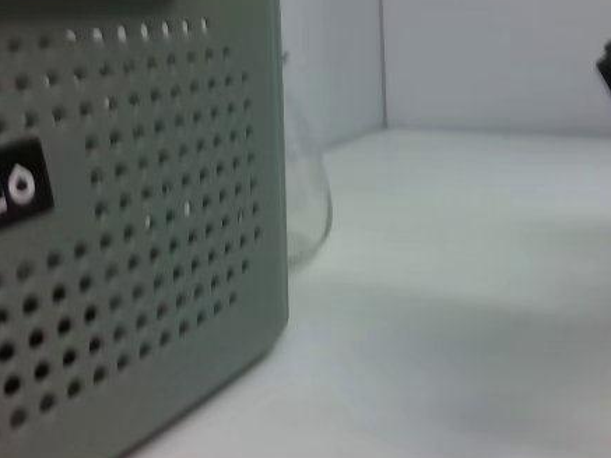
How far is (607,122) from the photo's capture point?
77.6 centimetres

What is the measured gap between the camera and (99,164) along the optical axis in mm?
264

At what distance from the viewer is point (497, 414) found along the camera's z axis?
0.309m

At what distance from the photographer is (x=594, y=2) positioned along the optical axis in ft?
2.465

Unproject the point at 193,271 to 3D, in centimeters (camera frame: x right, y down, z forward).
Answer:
(-4.1, 1.5, 30.9)

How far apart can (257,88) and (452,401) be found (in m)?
0.141

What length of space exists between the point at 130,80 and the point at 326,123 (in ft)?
1.802

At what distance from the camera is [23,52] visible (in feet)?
0.778

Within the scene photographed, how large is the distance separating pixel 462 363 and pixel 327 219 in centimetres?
17.2

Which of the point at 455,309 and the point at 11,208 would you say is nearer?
the point at 11,208

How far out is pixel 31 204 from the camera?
24.4cm

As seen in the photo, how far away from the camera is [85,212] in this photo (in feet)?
0.857

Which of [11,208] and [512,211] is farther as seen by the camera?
[512,211]

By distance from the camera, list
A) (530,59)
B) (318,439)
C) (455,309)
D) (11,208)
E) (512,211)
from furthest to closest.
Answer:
(530,59), (512,211), (455,309), (318,439), (11,208)

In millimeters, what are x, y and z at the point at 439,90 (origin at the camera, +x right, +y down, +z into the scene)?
(135, -140, 854)

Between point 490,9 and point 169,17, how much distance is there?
0.581 metres

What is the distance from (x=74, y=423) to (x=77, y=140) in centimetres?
8.8

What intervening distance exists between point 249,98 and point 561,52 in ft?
1.748

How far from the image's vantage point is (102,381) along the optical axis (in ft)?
0.900

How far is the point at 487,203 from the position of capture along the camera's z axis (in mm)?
579

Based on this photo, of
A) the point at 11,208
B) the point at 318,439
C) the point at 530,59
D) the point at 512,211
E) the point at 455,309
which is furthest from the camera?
the point at 530,59

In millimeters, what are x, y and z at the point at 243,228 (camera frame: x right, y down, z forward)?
(-24, 0, 331)

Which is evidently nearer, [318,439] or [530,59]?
[318,439]
